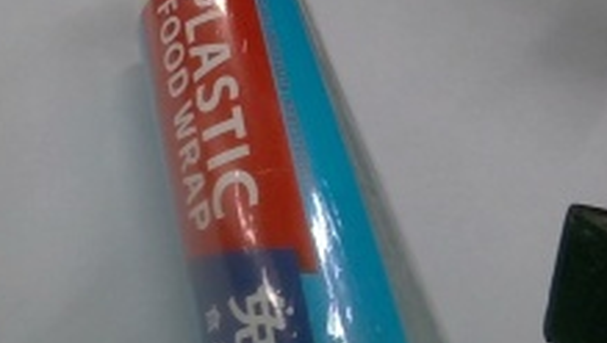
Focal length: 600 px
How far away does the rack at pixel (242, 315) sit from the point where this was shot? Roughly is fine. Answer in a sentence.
I can't spot any rack.
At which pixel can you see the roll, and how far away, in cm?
(286, 258), 13 cm
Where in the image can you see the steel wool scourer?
I can't tell, because I don't see any steel wool scourer.
